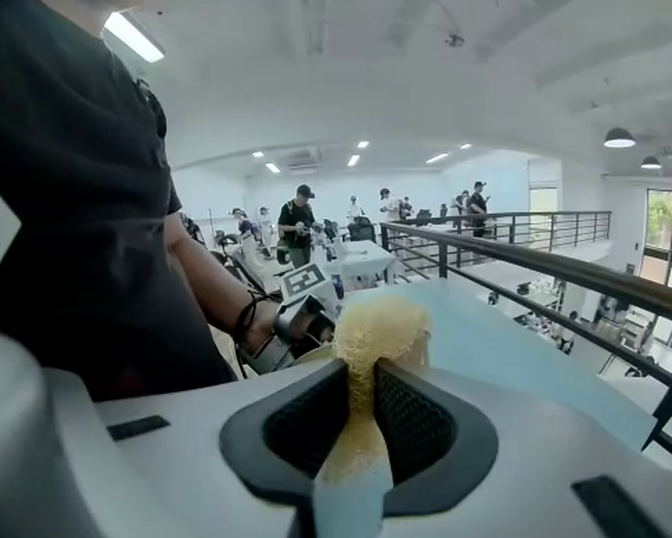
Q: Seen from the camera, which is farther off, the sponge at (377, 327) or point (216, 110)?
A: point (216, 110)
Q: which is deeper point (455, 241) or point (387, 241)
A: point (387, 241)
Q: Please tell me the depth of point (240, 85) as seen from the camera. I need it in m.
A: 2.18
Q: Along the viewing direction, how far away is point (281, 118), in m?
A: 2.49
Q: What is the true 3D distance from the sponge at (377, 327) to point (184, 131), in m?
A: 3.80
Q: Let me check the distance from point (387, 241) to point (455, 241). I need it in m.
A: 1.63
